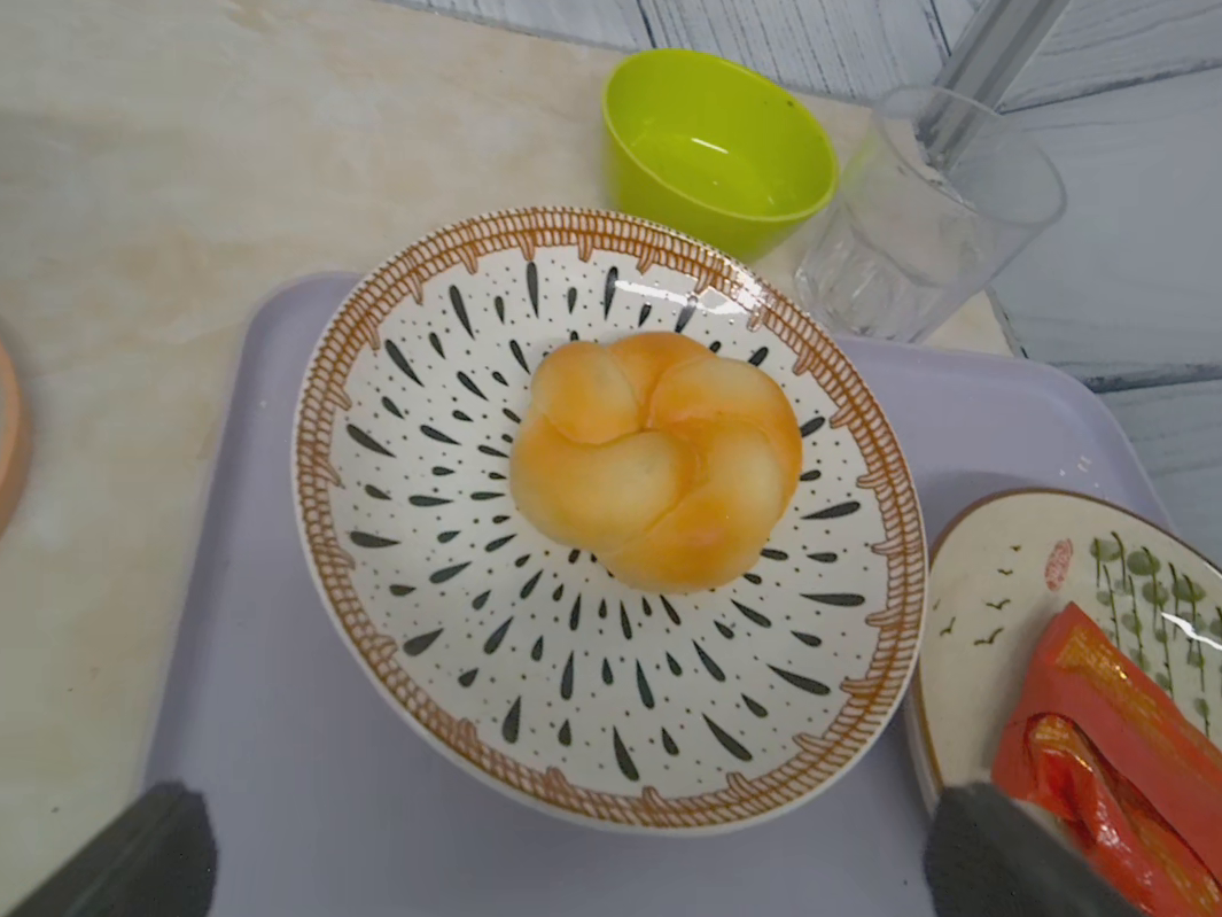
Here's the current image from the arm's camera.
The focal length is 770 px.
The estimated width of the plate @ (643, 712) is 19.3 cm.
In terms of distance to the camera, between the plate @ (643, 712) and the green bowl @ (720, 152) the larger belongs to the green bowl.
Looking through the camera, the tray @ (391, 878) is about 19.2 cm away.
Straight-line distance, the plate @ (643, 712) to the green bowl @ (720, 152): 26.6 cm.
